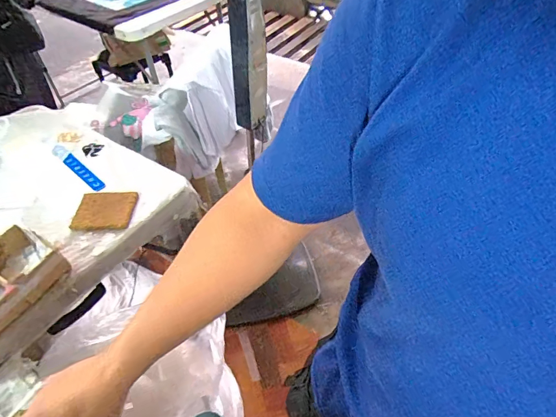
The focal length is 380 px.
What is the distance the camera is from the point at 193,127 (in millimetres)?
1129

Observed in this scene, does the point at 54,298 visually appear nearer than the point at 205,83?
Yes

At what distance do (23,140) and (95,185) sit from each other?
10.91 inches

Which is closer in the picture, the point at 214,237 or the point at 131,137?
the point at 214,237

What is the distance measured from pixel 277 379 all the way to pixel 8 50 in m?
1.420

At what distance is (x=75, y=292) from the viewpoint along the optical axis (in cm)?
65.4

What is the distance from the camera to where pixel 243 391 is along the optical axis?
46.87 inches

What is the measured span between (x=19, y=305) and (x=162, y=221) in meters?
0.279

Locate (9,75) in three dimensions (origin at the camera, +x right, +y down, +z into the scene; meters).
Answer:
(-0.845, -0.417, 1.184)

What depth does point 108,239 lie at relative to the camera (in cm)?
70.2

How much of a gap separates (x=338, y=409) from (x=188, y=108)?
2.860ft

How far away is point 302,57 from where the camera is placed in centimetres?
274.0

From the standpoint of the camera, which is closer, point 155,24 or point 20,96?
point 20,96

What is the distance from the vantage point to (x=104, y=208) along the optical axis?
75.3cm

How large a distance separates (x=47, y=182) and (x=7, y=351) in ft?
1.271

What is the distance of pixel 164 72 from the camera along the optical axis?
7.813 feet

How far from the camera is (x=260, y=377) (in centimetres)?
122.7

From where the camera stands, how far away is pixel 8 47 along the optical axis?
4.149 ft

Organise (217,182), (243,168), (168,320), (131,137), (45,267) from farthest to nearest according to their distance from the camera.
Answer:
(243,168) > (217,182) > (131,137) > (45,267) > (168,320)

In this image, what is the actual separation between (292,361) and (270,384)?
0.350ft

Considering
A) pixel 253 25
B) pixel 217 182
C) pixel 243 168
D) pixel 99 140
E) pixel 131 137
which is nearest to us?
pixel 253 25

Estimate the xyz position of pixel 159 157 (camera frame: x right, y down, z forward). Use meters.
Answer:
(-0.367, -0.157, 1.168)

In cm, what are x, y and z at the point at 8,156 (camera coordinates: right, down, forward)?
(-63.0, -12.2, 88.1)
